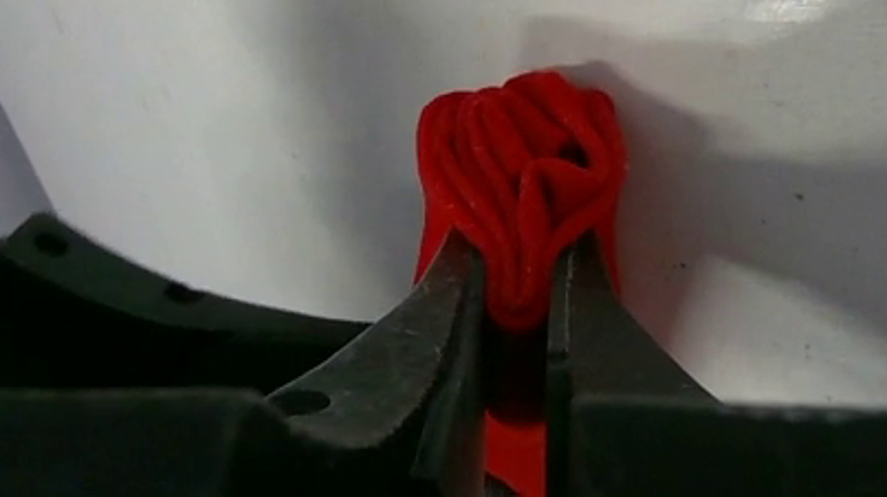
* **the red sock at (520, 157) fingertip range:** 18 millimetres
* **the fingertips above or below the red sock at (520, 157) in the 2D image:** below
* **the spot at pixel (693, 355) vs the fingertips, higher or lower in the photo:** lower
